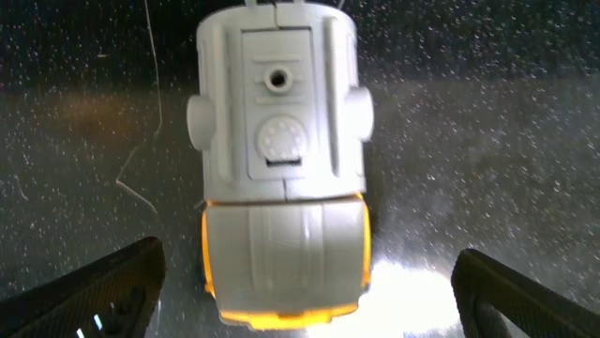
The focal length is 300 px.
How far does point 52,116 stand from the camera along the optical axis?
138mm

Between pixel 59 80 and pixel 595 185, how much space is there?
0.261m

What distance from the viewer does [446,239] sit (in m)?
0.143

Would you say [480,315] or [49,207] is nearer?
[480,315]

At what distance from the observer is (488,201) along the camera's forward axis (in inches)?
5.72

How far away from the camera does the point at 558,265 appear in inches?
5.71

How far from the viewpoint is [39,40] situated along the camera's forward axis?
13.9cm

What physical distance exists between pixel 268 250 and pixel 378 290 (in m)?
0.075

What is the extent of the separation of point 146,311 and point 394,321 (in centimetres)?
10.6

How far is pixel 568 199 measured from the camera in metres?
0.147

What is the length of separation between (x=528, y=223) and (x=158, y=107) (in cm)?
18.4

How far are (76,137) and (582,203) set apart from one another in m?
0.243

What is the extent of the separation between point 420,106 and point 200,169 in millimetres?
109

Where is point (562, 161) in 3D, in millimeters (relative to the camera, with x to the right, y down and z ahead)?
(133, -4, 148)

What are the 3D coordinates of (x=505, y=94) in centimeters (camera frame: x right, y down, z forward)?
(10.5, -3.7, 14.9)

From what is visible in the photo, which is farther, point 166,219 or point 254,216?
point 166,219

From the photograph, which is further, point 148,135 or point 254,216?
point 148,135

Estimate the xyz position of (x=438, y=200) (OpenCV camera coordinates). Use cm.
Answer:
(6.9, 1.5, 14.4)

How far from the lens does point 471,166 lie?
146mm

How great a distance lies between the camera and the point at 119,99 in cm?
13.9

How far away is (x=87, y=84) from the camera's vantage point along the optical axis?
13.9 cm
